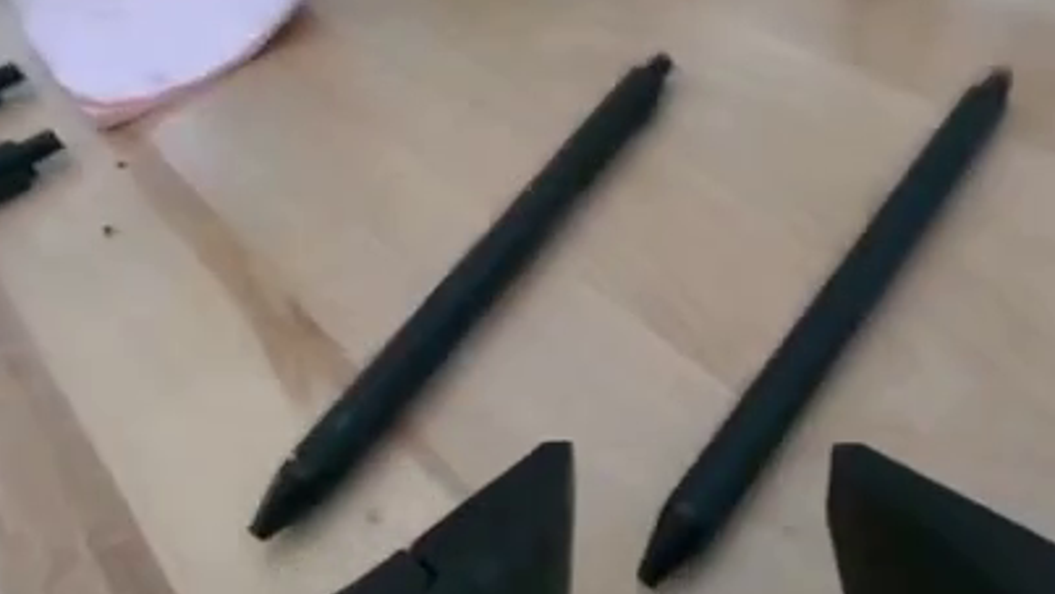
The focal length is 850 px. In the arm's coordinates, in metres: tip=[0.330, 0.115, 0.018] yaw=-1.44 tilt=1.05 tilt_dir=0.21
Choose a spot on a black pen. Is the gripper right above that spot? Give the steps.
Black pen: pixel (705, 498)
Where the gripper would land: (713, 591)
Offset right in the image ≈ 0.001 m
Offset up in the image ≈ 0.013 m
Image right, in the arm's axes = (cos(yaw), sin(yaw)) = (cos(-1.44), sin(-1.44)) = (0.130, -0.991)
Image up, in the arm's axes = (-sin(yaw), cos(yaw)) = (0.991, 0.130)
Move = offset right * image right + offset up * image up = 0.001 * (0.130, -0.991) + 0.013 * (0.991, 0.130) = (0.013, 0.001) m
Target = tip + move = (0.330, 0.115) + (0.013, 0.001) = (0.343, 0.116) m
Length of the move = sqrt(0.013^2 + 0.001^2) = 0.013 m
Lined up (within 0.02 m)? 0.013 < 0.02, so yes
